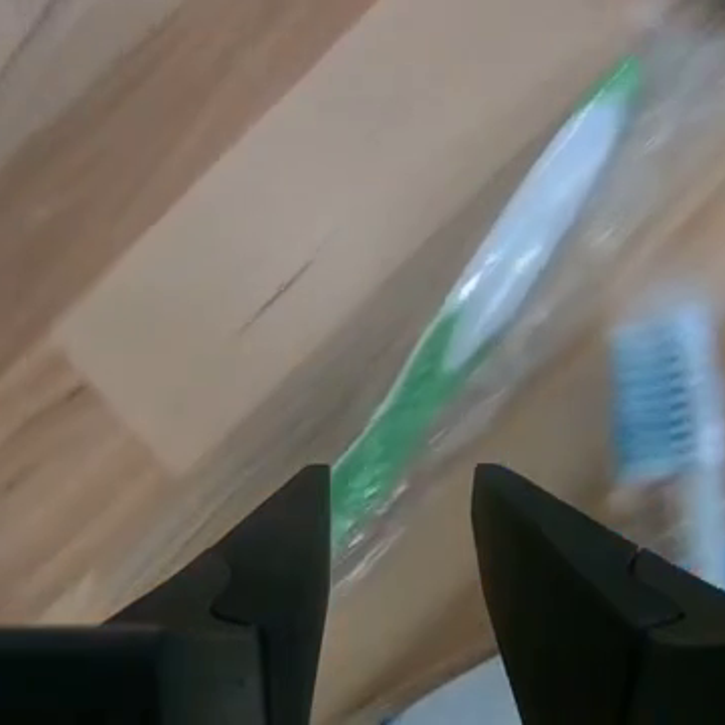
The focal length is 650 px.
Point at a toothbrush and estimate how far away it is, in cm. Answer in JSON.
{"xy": [484, 301], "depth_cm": 13.2}
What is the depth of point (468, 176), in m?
0.134
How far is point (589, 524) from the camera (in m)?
0.082
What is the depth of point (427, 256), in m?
0.135
